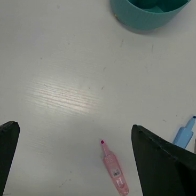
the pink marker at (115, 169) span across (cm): 2.6
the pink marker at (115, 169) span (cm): 12.0
